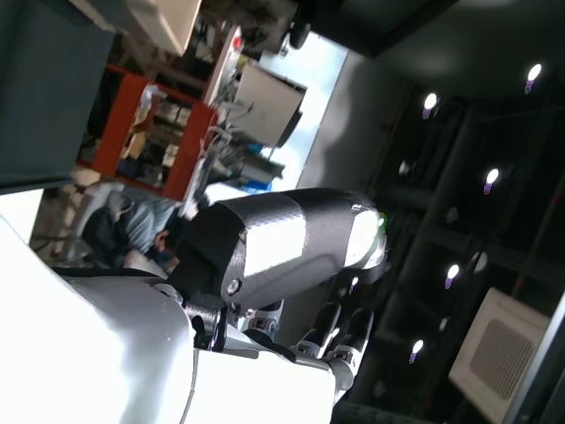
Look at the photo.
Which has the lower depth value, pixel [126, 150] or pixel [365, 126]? pixel [126, 150]
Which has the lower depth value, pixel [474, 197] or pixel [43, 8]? pixel [43, 8]
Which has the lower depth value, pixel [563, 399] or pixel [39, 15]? pixel [39, 15]
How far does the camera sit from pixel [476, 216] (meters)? around 4.35 metres
